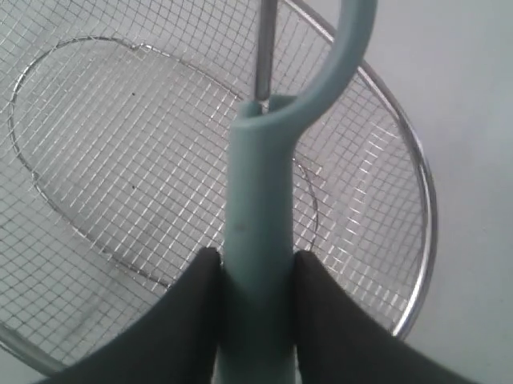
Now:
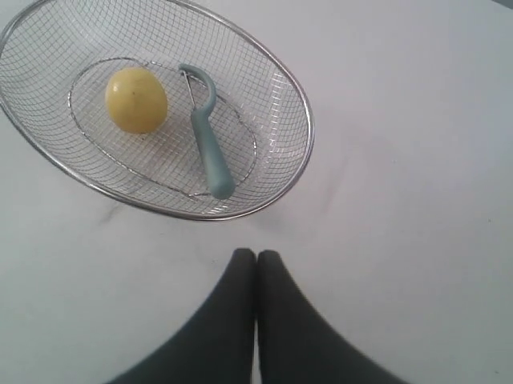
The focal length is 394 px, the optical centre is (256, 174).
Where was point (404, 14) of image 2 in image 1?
out of view
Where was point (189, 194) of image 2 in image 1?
hidden
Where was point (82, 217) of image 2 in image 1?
[36, 329]
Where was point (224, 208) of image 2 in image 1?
hidden
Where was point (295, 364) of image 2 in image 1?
on the gripper
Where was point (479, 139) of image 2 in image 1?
out of view
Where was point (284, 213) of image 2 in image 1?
hidden
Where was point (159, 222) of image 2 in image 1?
hidden
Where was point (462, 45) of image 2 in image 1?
out of view
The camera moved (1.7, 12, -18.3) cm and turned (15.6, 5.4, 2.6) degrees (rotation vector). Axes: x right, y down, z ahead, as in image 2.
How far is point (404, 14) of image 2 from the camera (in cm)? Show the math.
Match in image 1: out of view, so can't triangulate
Estimated depth ≈ 53.8 cm
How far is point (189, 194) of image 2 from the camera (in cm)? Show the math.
Match in image 1: hidden, so can't triangulate
Estimated depth ≈ 39.4 cm
